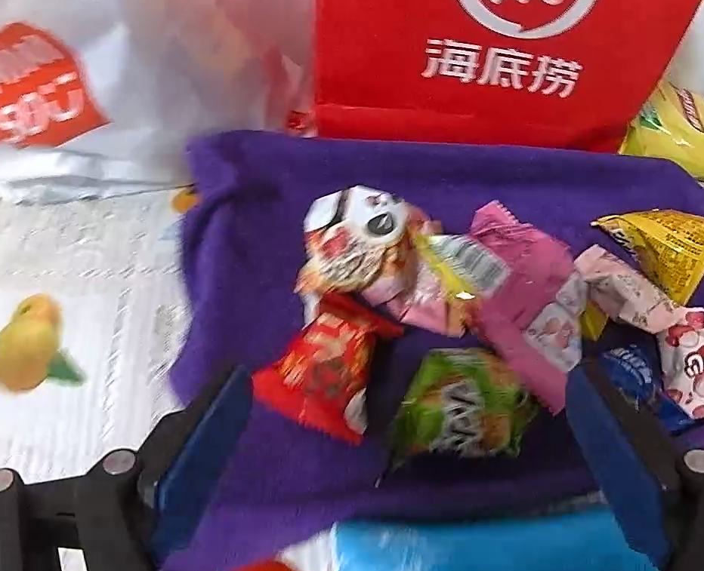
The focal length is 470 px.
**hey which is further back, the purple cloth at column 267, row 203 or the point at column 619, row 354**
the purple cloth at column 267, row 203

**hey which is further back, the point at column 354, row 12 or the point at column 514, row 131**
the point at column 514, row 131

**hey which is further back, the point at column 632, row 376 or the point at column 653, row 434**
the point at column 632, row 376

